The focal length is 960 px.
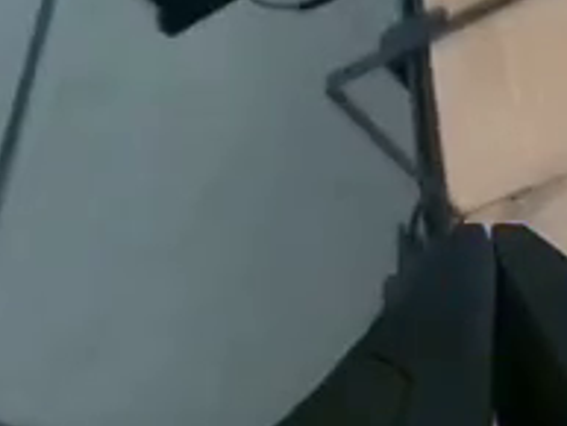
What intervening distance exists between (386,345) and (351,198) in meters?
1.972

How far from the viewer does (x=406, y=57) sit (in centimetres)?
73.0

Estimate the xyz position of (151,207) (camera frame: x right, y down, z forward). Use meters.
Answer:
(-0.322, -0.020, 2.471)

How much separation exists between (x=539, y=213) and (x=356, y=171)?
1.550 m

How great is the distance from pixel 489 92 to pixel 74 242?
2095 mm

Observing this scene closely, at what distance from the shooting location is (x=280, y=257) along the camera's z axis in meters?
2.100

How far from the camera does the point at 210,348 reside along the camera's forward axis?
210.8 centimetres

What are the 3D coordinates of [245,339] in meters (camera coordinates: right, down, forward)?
(-0.071, 0.257, 2.050)

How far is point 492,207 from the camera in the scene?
1.806 feet

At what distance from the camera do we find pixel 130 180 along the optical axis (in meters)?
2.592

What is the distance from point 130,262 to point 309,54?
0.670 m

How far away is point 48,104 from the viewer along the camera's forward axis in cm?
308.7

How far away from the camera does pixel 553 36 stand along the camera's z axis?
63.0cm

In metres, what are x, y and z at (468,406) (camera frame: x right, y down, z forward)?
(0.013, 0.013, 0.066)

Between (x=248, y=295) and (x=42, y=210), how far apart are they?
0.931 m

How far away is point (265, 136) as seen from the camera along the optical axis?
231.7cm

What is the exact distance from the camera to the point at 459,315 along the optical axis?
3.14 inches
